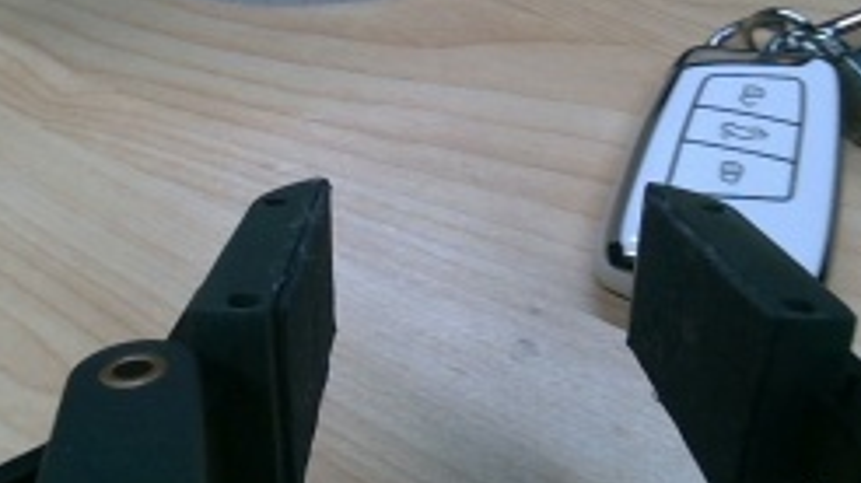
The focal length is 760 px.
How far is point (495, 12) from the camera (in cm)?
20.0
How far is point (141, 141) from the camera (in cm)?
18.0
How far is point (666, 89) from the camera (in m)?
0.164
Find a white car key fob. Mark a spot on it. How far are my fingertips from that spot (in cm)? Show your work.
Where the fingertips would meet: pixel (482, 261), depth ≈ 11.2 cm
White car key fob: pixel (740, 138), depth ≈ 15.0 cm
Forward = object depth - fingertip depth = 15.0 - 11.2 = 3.8 cm
Right of the fingertips ≈ 5.4 cm
Down from the fingertips ≈ -2.2 cm
Straight-line distance = √(forward² + right² + down²) = √(3.8² + 5.4² + (-2.2)²) = 7.0 cm
